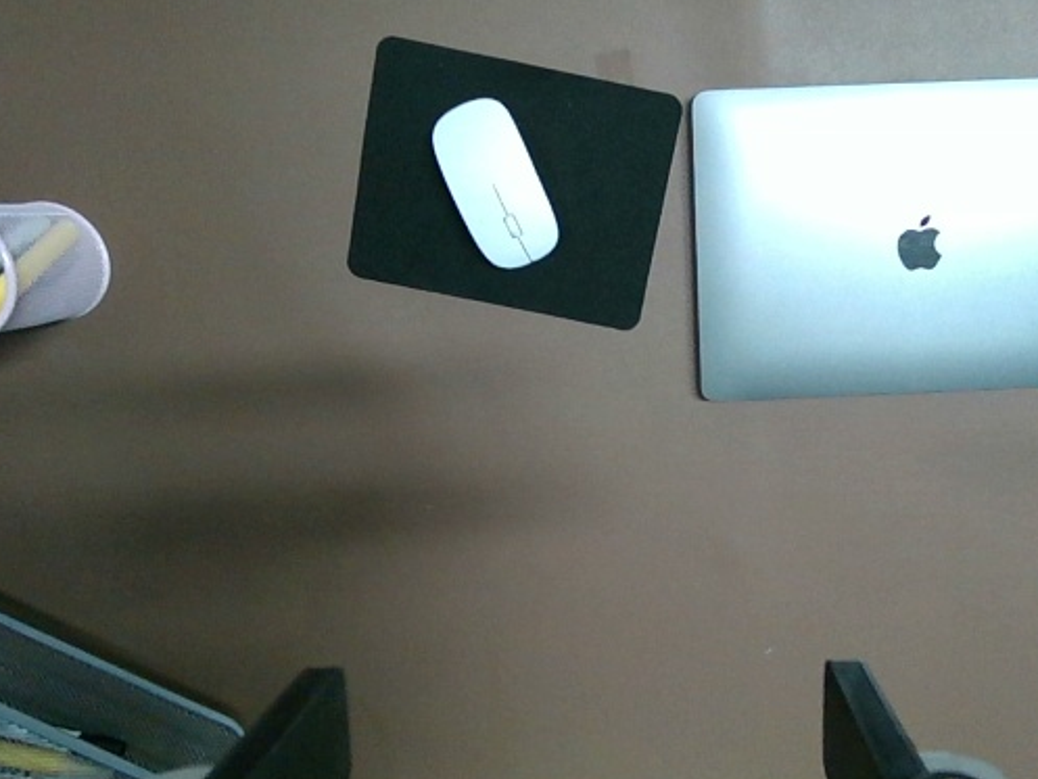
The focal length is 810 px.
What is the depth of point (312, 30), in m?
0.53
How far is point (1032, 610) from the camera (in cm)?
61.3
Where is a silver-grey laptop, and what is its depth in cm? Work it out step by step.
Location: (915, 237)
Edge pixels: (915, 85), (926, 392)
Span in the image = √((926 − 915)² + (392 − 85)²) = 307 px
Physical span ≈ 20.8 cm
Distance from the camera = focal length × physical span / span in the image = 810 × 20.8 / 307 = 54.9 cm
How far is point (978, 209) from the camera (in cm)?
54.7
